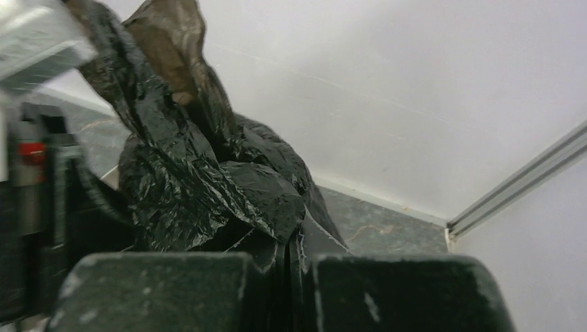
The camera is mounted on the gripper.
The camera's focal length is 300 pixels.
Checking the surface at (374, 20) against the surface at (280, 94), the farther from the camera turns out to be the surface at (280, 94).
Checking the surface at (66, 194) against the surface at (459, 236), the farther from the camera turns out to be the surface at (459, 236).
Checking the surface at (198, 194) against the surface at (569, 43), the farther from the camera turns out to be the surface at (569, 43).
The estimated depth of the surface at (333, 90) from the camera is 20 inches.
The vector from the surface at (569, 43) to the surface at (66, 194) has a length of 22 inches.
distance from the surface at (280, 94) to the surface at (198, 194) is roughly 18 inches
